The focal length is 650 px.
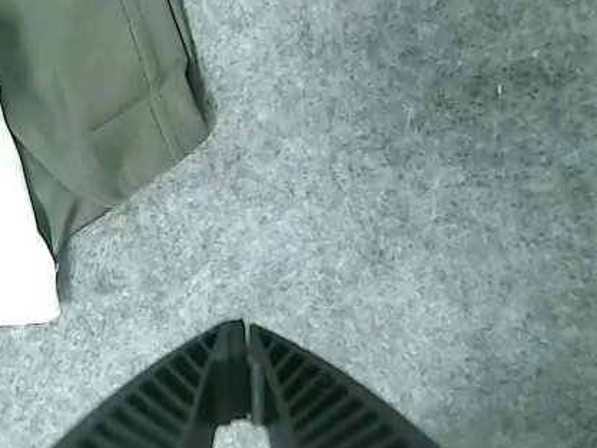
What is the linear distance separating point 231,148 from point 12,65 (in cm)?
7.6

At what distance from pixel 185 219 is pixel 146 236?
0.049 ft

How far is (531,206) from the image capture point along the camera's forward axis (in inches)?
8.79

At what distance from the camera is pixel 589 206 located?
0.733 ft

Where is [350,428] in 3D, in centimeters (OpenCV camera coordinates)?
(0.8, 3.1, 10.0)

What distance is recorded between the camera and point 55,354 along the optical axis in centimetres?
23.4

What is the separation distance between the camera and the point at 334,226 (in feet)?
0.734

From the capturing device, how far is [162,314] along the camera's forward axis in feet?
0.757

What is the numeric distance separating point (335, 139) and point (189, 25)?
6.0 cm

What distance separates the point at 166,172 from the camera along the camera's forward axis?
0.220 metres

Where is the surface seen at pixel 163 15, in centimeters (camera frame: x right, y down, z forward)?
(-4.3, -6.7, 20.7)

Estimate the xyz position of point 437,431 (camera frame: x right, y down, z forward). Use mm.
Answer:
(51, 76, 242)

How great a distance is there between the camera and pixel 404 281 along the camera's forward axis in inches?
8.99

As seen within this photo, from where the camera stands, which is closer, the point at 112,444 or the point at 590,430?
the point at 112,444

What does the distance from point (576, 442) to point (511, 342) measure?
1.83 inches

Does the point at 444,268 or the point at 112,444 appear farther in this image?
the point at 444,268

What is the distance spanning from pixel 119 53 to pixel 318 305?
0.108 m

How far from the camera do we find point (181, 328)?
23.1cm

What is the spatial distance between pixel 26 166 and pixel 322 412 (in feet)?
0.502

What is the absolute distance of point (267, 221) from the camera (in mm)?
224

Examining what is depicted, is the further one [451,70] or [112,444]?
[451,70]
